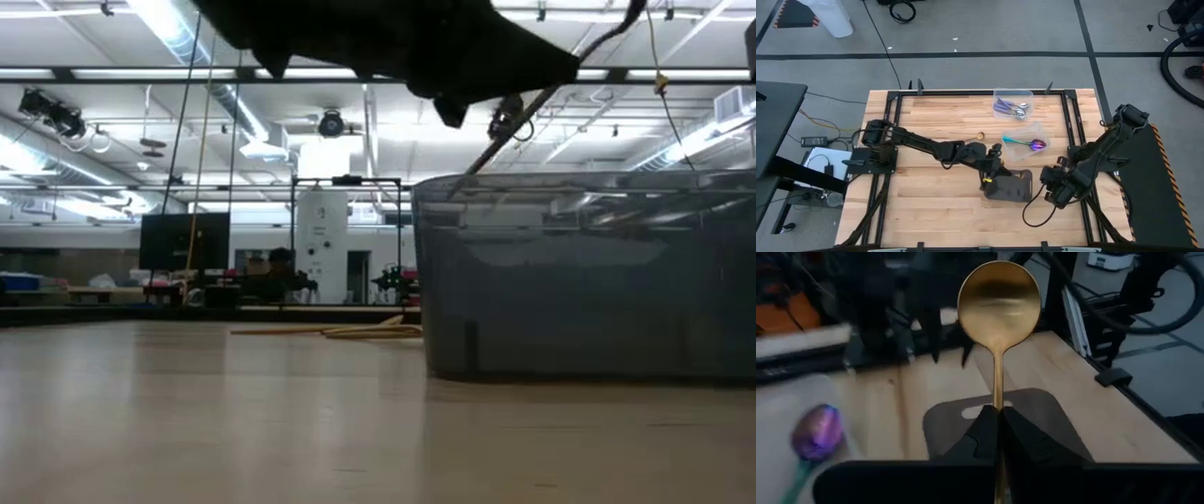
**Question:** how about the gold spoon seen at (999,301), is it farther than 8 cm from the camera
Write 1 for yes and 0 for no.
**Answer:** 1

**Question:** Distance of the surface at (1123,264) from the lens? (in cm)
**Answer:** 333.5

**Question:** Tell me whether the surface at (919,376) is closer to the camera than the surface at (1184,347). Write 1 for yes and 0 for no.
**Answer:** 1

